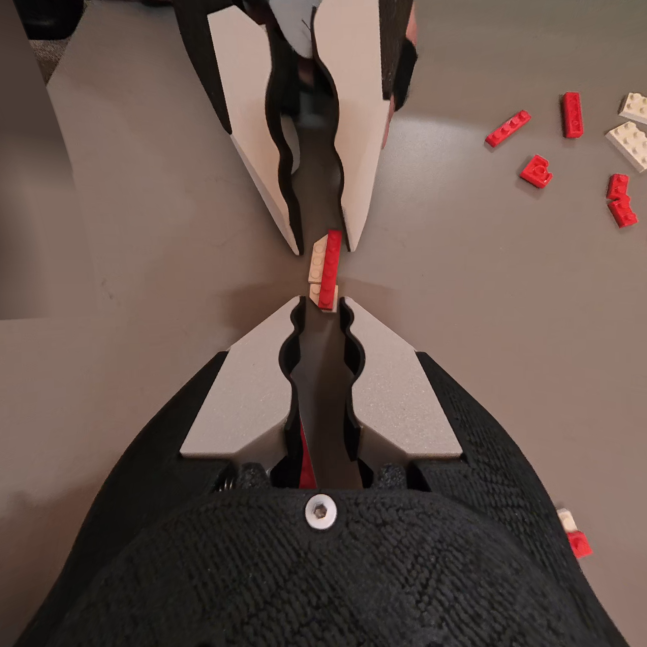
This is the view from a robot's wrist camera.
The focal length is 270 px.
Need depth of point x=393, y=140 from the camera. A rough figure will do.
18 centimeters
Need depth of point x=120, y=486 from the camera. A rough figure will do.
6 centimeters
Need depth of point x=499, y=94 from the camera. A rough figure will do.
18 centimeters
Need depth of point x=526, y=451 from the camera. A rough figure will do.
14 centimeters
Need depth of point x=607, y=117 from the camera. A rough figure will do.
18 centimeters
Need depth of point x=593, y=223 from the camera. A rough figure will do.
16 centimeters
